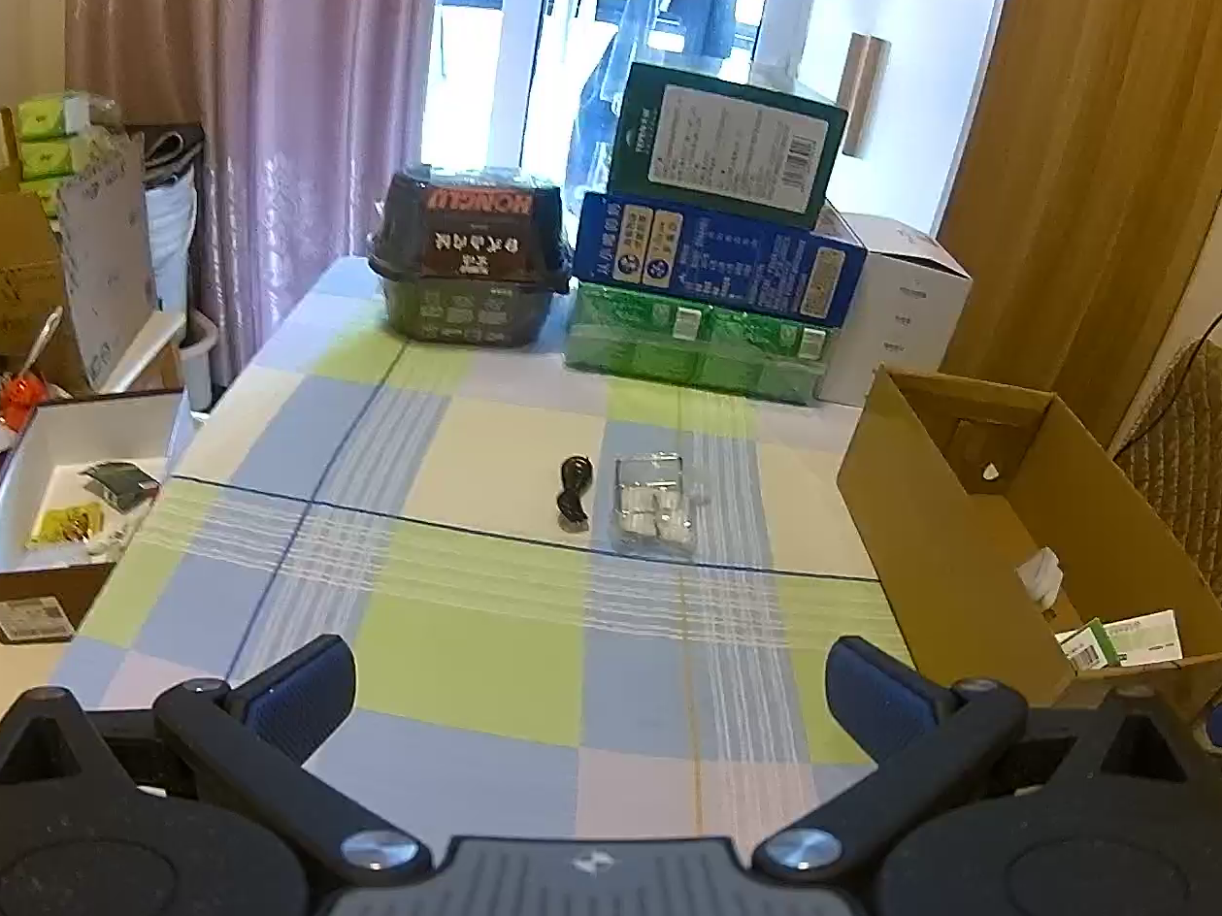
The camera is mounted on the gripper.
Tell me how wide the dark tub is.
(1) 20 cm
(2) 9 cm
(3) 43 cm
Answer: 1
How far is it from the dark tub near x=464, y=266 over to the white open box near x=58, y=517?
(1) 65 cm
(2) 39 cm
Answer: 1
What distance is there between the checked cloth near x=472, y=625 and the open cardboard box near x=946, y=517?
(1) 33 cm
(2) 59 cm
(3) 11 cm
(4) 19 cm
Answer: 1
